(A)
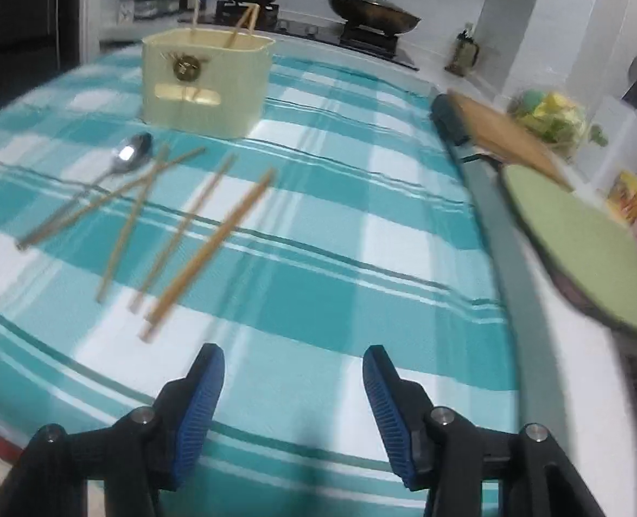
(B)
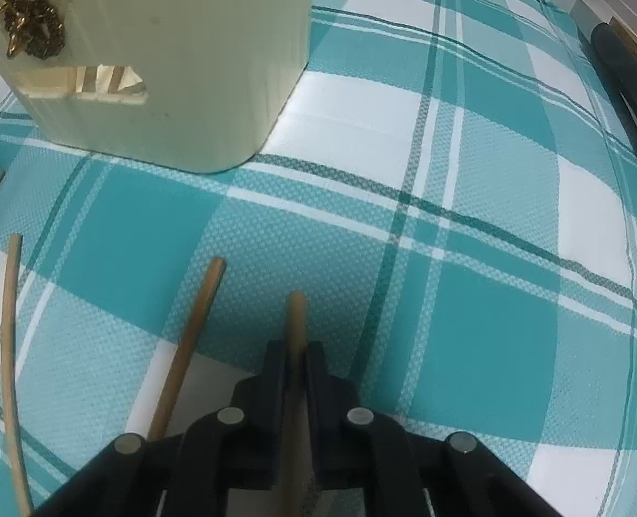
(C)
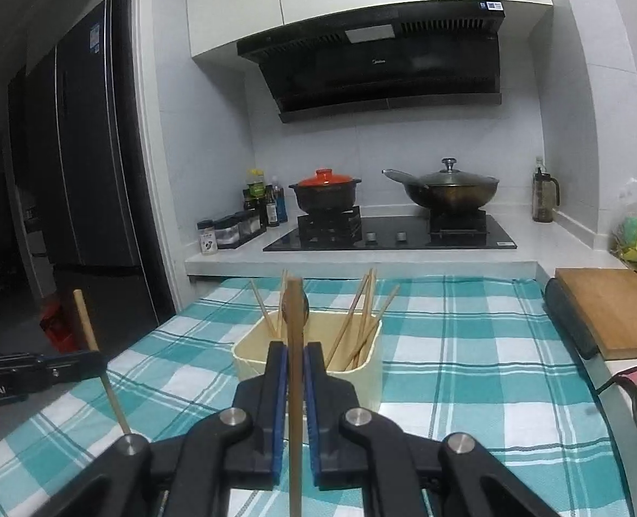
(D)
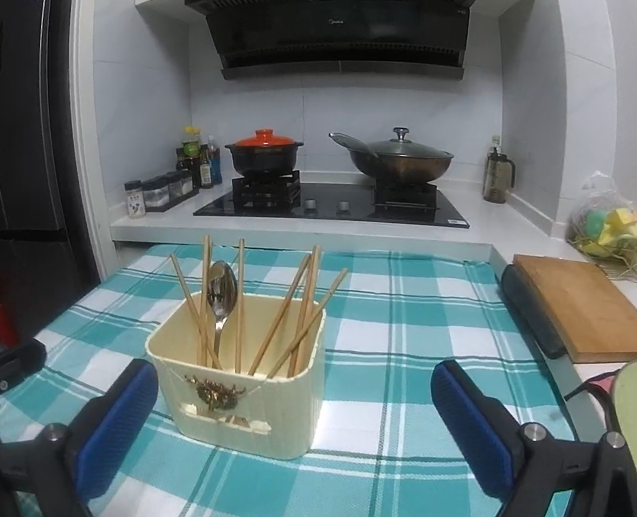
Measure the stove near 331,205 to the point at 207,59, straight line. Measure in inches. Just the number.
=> 33.3
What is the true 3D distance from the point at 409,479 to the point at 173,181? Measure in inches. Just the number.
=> 40.9
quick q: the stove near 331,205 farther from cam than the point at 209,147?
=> no
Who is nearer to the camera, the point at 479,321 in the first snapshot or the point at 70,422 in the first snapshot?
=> point at 70,422 in the first snapshot
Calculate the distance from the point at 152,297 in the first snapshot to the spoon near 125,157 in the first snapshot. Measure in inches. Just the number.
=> 7.3
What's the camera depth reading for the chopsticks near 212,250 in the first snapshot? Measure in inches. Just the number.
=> 10.5
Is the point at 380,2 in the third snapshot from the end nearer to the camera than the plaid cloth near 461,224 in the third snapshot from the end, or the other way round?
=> plaid cloth near 461,224 in the third snapshot from the end
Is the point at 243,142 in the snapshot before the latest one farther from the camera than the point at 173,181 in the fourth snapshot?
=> yes
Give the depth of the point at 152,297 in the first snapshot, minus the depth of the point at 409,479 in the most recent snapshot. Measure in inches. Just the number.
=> -1.9
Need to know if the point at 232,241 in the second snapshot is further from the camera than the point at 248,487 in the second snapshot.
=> yes
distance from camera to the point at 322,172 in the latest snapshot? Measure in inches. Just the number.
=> 50.0
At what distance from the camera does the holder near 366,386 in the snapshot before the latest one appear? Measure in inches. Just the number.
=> 12.9
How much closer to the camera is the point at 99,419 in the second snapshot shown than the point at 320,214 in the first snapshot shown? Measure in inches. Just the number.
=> 9.0
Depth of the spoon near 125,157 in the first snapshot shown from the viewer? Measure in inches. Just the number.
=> 12.1
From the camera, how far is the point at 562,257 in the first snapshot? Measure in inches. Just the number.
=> 10.6
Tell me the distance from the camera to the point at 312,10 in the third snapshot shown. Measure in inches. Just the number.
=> 32.3
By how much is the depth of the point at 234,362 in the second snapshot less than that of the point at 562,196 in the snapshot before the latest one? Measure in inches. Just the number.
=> 31.5
